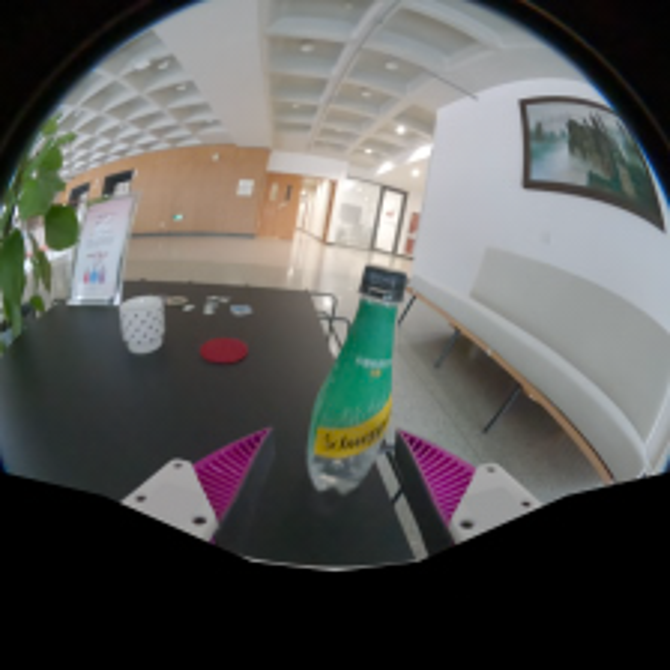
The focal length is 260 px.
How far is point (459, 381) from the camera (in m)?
1.304
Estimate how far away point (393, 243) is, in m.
8.122
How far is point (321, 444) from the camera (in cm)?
19.9
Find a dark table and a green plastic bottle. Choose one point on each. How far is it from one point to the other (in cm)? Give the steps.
Dark table: pixel (121, 405), depth ≈ 25.2 cm
Green plastic bottle: pixel (360, 384), depth ≈ 18.3 cm
Difference across the image ≈ 31.4 cm
Depth difference = 25.2 - 18.3 = 6.9 cm
Distance = √(difference across the image² + depth difference²) = √(31.4² + 6.9²) = 32.1 cm
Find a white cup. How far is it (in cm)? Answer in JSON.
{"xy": [142, 324], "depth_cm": 35.0}
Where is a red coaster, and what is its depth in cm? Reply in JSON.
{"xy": [222, 351], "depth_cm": 44.3}
